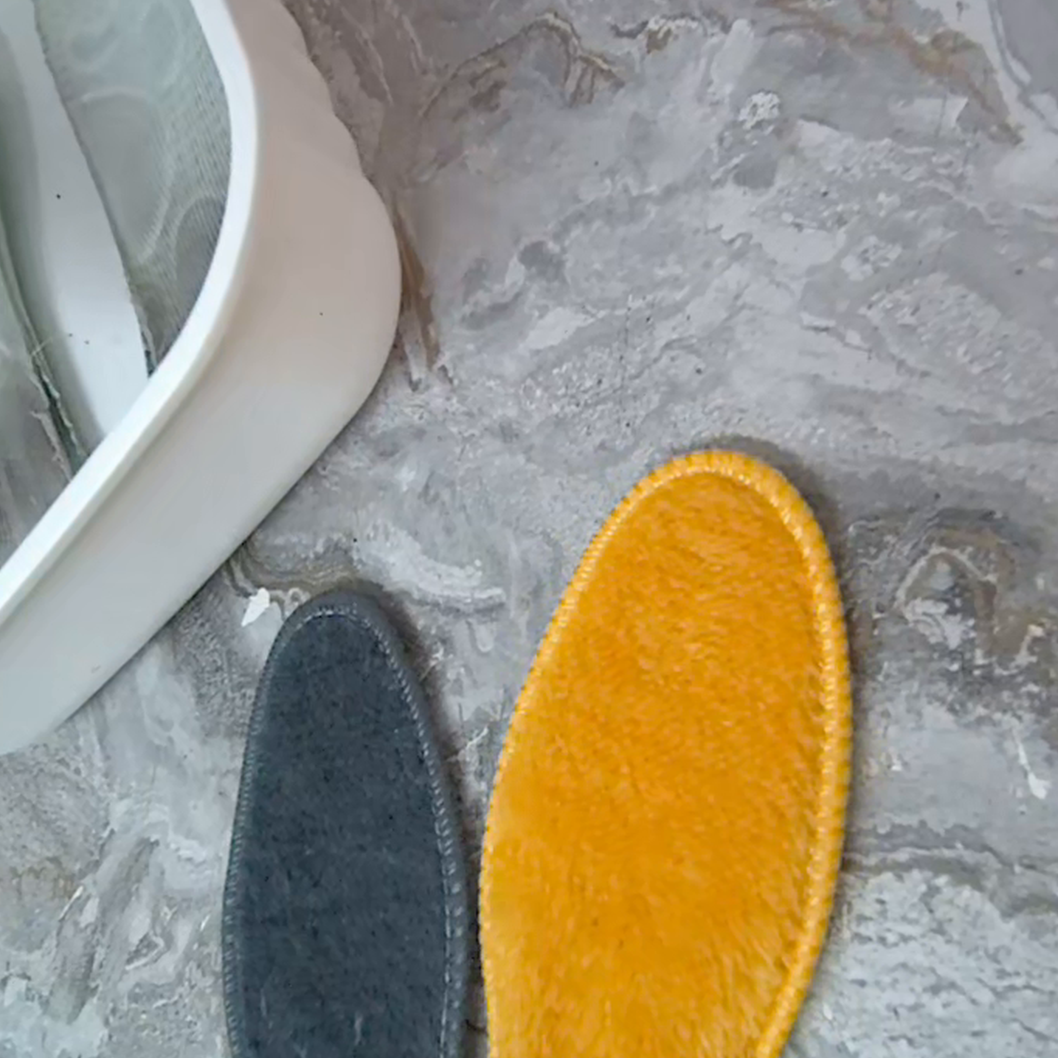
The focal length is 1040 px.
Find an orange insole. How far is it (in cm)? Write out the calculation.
Location: (666, 819)
Opposite edges: (484, 987), (793, 1018)
Size in the image = √((793 − 484)² + (1018 − 987)²) = 311 px
Real size ≈ 6.8 cm
Depth = focal length × real size / size in the image = 1040 × 6.8 / 311 = 22.7 cm
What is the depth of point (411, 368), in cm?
28.3
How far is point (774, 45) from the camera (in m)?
0.232
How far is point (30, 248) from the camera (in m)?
0.390
